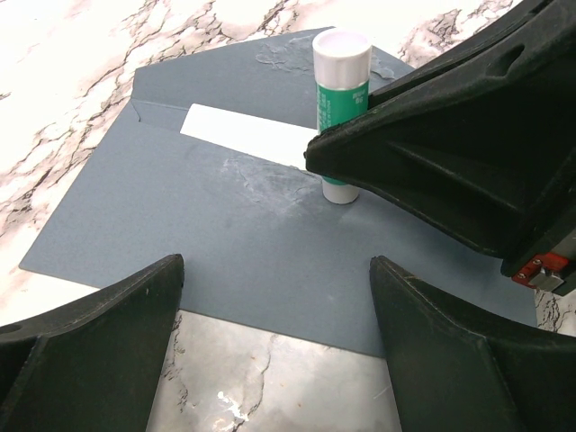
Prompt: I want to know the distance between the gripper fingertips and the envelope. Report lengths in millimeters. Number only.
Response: 8

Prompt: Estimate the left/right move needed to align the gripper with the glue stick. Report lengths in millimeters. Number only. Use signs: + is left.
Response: -23

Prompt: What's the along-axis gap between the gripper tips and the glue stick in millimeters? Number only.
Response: 32

